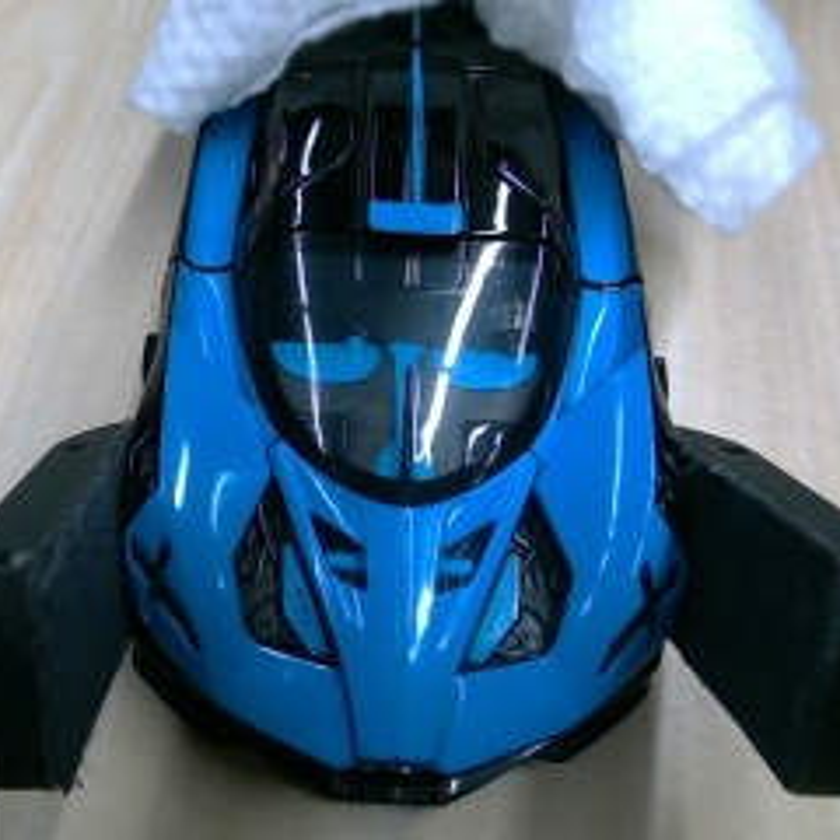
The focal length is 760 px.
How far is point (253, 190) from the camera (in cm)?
8.8
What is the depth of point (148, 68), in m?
0.10
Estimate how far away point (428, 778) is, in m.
0.07
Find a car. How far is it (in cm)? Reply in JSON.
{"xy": [404, 565], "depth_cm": 7.4}
